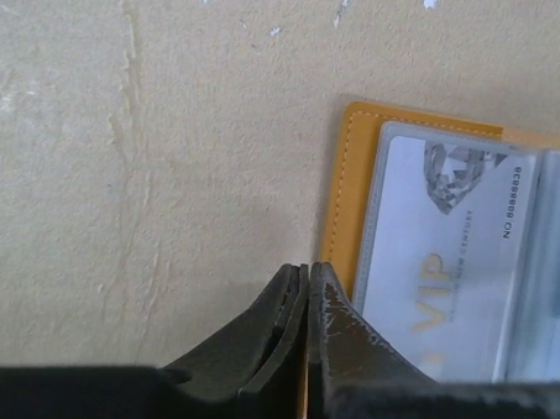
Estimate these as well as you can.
how far is the card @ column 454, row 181 in front of gripper along the direction its pointing
Reply in plain English.
Answer: Estimated 1.4 inches.
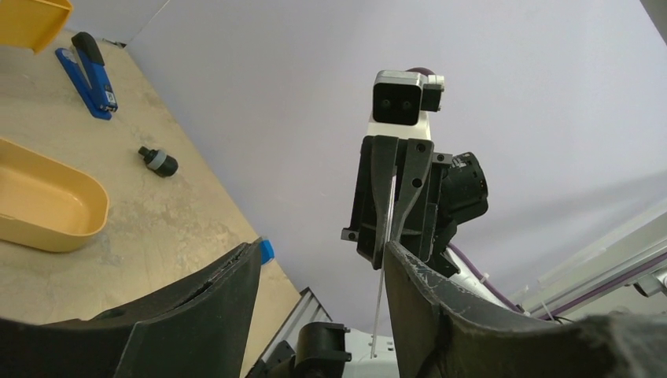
how far is the tan tray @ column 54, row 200 in front of gripper along the direction its pointing
Reply in plain English.
Answer: Estimated 7.6 inches.
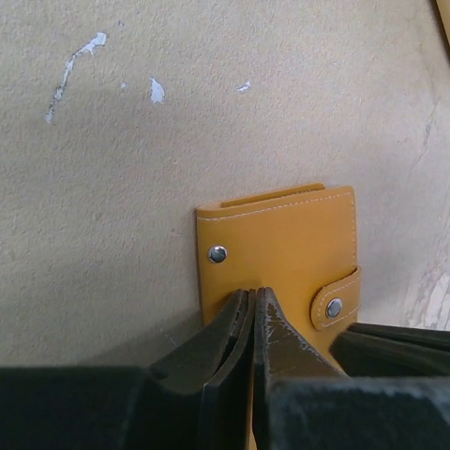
how far is the wallet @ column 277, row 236 in front of gripper along the direction its pointing
Reply in plain English.
Answer: Estimated 1.0 inches.
